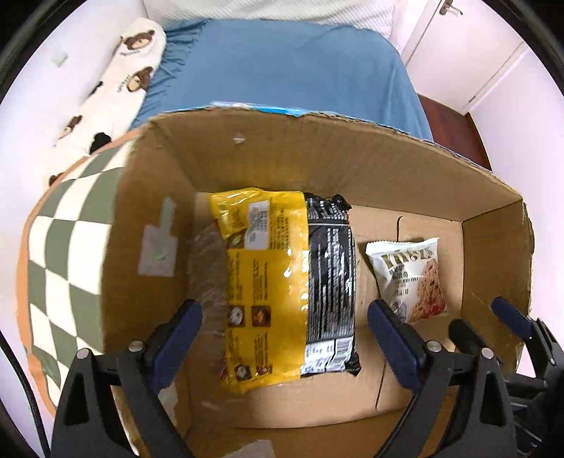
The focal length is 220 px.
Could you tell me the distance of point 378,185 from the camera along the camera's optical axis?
0.516ft

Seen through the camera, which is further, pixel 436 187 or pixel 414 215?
pixel 414 215

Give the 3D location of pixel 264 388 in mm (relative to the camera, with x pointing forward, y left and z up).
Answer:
(172, 18, -146)

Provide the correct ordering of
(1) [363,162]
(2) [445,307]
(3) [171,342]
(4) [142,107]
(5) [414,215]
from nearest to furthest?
1. (3) [171,342]
2. (1) [363,162]
3. (2) [445,307]
4. (5) [414,215]
5. (4) [142,107]

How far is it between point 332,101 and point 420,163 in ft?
2.267

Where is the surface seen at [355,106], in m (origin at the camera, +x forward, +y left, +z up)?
(0.642, -0.255, 0.467)

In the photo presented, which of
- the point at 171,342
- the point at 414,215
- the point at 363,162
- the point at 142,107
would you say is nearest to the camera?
the point at 171,342

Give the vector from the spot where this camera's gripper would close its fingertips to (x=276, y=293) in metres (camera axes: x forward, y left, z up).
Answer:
(0.015, 0.005, -0.004)

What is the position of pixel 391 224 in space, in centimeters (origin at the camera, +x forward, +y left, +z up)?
(20.9, -11.4, 1.3)

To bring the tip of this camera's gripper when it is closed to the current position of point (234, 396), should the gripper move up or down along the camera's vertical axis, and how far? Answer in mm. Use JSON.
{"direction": "down", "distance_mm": 123}

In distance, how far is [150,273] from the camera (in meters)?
0.119

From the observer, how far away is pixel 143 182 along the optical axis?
10.2cm

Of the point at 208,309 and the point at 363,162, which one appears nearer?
the point at 363,162

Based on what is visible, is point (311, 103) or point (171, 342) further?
point (311, 103)

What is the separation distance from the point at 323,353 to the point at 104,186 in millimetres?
298

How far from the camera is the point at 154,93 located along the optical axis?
0.644 meters

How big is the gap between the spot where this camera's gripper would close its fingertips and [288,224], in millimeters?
48

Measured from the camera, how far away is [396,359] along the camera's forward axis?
0.072m

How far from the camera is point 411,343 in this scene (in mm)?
68

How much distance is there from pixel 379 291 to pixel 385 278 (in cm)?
2.0

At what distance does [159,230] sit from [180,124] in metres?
0.070

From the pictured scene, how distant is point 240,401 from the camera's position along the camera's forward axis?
16.8 cm

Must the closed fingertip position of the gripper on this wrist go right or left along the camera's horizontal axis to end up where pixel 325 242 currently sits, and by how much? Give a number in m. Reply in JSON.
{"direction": "right", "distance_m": 0.031}

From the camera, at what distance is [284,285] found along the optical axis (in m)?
0.147

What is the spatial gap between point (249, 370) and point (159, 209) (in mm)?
135

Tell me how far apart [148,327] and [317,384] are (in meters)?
0.163

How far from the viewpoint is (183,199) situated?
16.1cm
